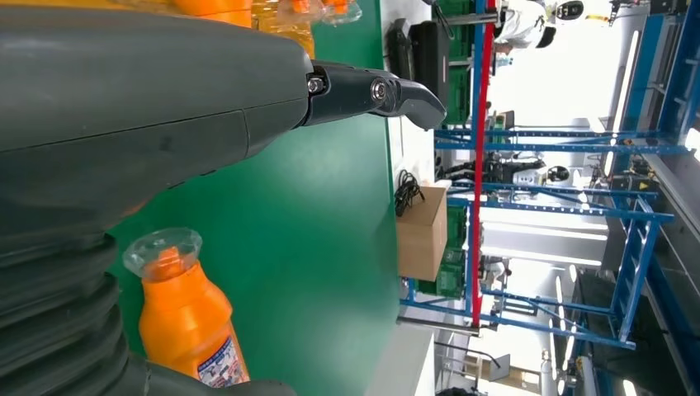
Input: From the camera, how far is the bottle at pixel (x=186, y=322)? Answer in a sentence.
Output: From the viewpoint of this photo, the bottle at pixel (x=186, y=322) is 12.2 inches away.
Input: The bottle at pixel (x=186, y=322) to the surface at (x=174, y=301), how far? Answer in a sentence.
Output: The real-world distance between the bottle at pixel (x=186, y=322) and the surface at (x=174, y=301) is approximately 0.8 inches.
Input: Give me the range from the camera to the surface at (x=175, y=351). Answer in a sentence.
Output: The scene depth at the surface at (x=175, y=351) is 12.1 inches.
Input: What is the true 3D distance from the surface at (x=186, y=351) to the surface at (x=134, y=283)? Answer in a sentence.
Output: The surface at (x=134, y=283) lies at a distance from the surface at (x=186, y=351) of about 3.5 inches.
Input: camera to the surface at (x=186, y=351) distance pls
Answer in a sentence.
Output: The range from the camera to the surface at (x=186, y=351) is 12.1 inches.
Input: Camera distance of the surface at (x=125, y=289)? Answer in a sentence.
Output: In this image, the depth of the surface at (x=125, y=289) is roughly 13.1 inches.
